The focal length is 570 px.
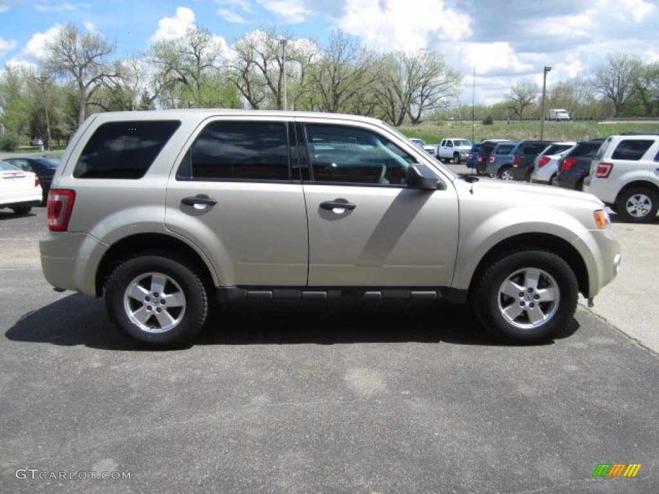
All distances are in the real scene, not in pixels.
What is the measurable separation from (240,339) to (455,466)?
2.41m

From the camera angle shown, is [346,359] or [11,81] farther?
[11,81]

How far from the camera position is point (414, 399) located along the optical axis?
12.4 feet

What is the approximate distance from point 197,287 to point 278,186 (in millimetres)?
1033

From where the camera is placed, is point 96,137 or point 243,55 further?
point 243,55

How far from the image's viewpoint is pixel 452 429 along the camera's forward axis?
11.1ft

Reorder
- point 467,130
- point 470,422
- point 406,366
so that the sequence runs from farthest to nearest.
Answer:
1. point 467,130
2. point 406,366
3. point 470,422

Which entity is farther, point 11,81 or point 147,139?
point 11,81

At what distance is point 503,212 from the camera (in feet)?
15.1

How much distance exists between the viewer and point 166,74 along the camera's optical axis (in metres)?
57.7

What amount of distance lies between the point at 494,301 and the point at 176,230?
103 inches

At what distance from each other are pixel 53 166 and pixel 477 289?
1504 centimetres

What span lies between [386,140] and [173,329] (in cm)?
231

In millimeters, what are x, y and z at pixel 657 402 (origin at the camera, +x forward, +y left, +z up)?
(3734, -2131, -1010)

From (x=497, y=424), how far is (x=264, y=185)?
2433 millimetres

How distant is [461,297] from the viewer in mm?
4727

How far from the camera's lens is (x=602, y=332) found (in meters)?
5.13

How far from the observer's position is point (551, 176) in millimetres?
16625

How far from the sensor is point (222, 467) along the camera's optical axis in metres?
2.99

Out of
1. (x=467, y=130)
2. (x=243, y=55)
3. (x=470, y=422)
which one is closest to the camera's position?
(x=470, y=422)

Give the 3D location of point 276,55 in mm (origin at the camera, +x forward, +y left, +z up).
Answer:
(55094, 5090, 18356)

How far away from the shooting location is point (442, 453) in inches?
124

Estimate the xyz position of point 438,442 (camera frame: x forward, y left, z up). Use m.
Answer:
(3.26, -0.62, -1.11)
